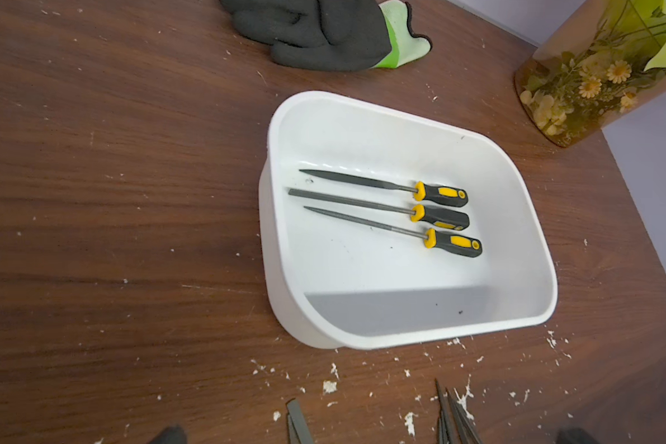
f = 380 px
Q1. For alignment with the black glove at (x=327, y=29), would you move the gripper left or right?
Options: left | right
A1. left

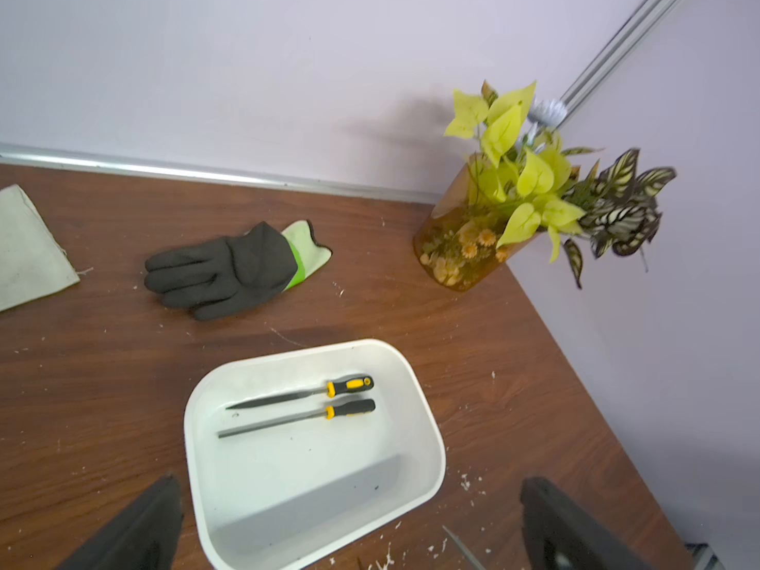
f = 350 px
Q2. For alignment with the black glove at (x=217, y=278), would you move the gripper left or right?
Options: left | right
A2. left

